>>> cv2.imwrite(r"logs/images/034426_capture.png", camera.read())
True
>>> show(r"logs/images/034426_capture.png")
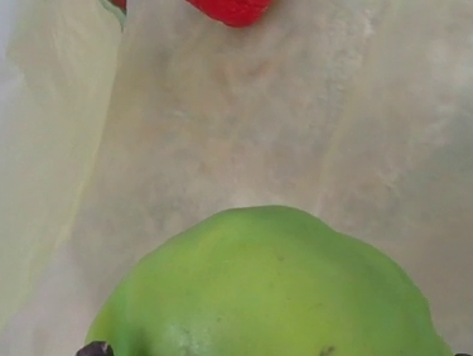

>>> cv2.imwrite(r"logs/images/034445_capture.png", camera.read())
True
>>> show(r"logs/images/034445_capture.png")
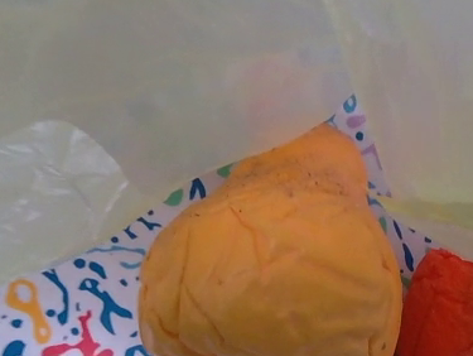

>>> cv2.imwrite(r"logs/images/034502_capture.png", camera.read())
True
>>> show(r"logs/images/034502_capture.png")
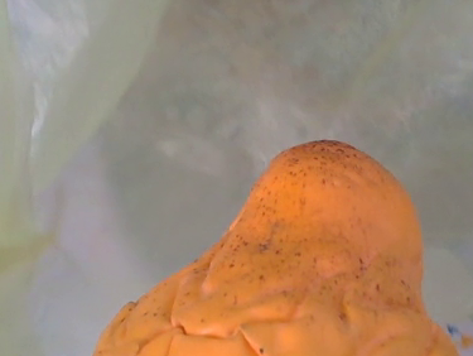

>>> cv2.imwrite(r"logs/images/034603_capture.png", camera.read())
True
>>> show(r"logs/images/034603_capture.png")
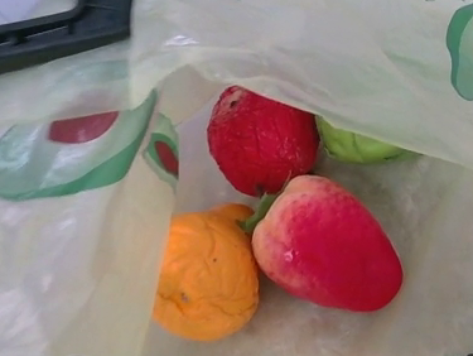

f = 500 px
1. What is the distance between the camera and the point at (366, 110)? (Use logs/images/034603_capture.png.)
6.1 inches
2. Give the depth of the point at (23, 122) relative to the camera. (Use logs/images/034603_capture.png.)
5.7 inches
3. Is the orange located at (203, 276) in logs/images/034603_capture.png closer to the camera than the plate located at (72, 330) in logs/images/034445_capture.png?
Nope
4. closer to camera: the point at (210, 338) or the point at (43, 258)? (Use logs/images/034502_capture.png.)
The point at (210, 338)
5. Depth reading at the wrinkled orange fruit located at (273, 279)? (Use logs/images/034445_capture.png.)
3.8 inches
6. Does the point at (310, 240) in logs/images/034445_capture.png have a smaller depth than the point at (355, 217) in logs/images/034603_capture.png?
Yep
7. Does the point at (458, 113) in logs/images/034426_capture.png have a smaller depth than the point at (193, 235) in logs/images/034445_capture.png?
Nope
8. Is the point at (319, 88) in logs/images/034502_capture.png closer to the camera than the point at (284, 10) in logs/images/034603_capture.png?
Nope
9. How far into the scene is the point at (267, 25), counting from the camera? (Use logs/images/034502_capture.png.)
11.2 inches
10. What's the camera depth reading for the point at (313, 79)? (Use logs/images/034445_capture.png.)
6.6 inches
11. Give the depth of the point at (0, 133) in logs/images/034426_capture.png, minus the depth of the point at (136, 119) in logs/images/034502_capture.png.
-5.9 inches
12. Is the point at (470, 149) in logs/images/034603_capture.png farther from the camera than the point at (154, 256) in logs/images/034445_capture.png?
Yep
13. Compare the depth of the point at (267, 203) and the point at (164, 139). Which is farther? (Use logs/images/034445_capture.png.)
The point at (164, 139)
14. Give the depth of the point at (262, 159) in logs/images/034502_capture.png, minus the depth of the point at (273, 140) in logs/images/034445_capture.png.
3.7 inches
